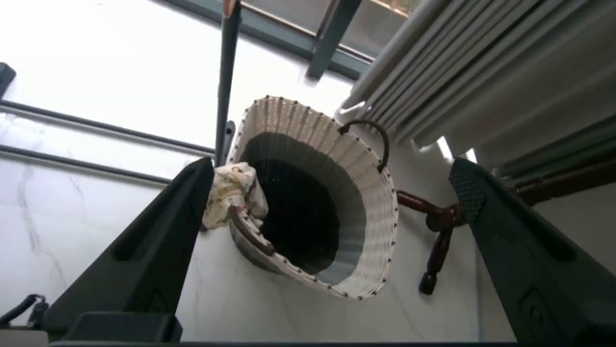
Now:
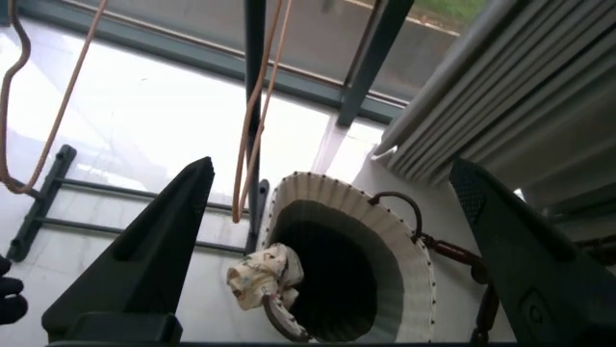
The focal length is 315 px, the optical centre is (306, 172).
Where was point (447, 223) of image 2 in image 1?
[406, 178]
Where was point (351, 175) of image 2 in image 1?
hidden
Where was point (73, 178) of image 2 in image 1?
[12, 101]
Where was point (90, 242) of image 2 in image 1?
[34, 171]
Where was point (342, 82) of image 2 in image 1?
[314, 33]
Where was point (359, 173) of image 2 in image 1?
hidden
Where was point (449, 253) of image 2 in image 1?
[407, 203]
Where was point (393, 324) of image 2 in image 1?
[353, 255]
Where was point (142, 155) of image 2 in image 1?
[97, 85]
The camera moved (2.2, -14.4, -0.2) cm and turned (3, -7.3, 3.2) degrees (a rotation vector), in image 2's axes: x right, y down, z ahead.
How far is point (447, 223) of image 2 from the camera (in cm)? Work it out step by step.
In image 1: (406, 178)
Lens distortion: small
Without the rotation = (406, 178) rotated by (-3, 7.3, -3.2) degrees = (453, 188)
Shift in y = 188 − 223 = -35 px
Pixels from centre = 188 − 172 = 16 px
Depth = (focal length × move down − pixels from centre × move ahead) / shift = (315 × (-14.4) − 16 × (-0.2)) / (-35) = (-4536 − (-3.2)) / (-35) = -4532.8 / (-35) = 129.5 cm
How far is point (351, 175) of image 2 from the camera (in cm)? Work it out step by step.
In image 1: hidden, so can't triangulate
Estimated depth ≈ 129.4 cm
